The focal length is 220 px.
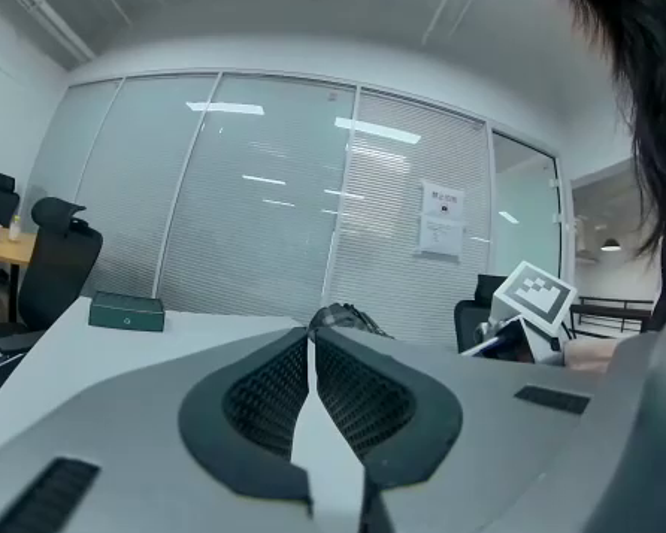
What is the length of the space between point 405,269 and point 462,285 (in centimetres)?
43.0

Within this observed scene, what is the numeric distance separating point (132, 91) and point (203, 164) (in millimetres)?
1149

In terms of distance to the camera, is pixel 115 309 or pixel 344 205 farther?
pixel 344 205

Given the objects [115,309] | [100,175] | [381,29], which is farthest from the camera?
[381,29]

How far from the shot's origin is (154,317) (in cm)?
60.3

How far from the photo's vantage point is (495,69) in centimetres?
139.8

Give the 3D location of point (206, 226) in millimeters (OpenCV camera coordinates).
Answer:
(-776, -228, 1244)

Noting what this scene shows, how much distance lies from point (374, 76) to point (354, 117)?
1.411ft

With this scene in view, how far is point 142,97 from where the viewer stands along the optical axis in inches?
43.80

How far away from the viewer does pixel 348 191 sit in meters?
1.333

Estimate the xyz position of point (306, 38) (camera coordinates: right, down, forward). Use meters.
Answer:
(-0.166, -1.813, 1.229)

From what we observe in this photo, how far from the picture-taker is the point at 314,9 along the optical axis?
3.938 feet

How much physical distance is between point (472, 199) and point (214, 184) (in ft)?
5.757

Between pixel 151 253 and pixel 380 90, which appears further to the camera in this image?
pixel 380 90

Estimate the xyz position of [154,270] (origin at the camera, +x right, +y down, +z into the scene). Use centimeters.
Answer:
(-113.3, 7.5, 120.7)

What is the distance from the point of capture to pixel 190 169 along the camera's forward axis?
1211 millimetres

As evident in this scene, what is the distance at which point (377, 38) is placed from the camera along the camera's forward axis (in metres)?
1.279

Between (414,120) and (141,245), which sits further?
(414,120)

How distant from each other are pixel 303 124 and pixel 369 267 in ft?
3.368

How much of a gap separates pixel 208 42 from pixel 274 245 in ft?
6.121

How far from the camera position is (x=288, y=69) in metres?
1.241

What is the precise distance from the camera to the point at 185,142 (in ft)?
3.917

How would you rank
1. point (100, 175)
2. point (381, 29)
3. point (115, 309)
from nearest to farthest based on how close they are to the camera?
point (115, 309)
point (100, 175)
point (381, 29)
